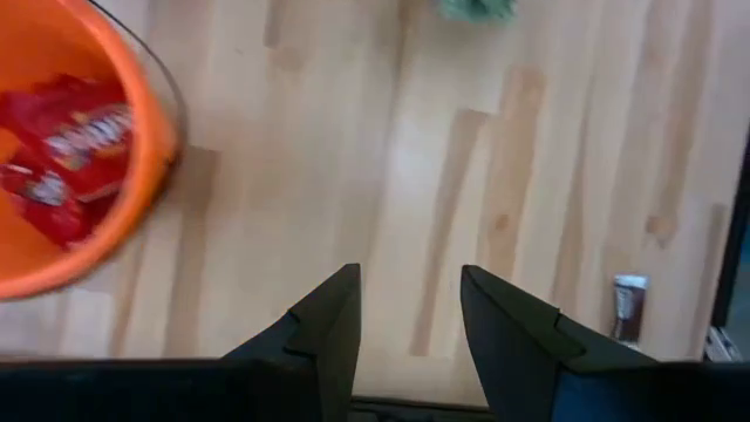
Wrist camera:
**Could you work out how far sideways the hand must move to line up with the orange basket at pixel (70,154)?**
My estimate is 211 millimetres to the left.

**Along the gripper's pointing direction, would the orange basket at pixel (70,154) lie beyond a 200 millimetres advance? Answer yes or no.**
No

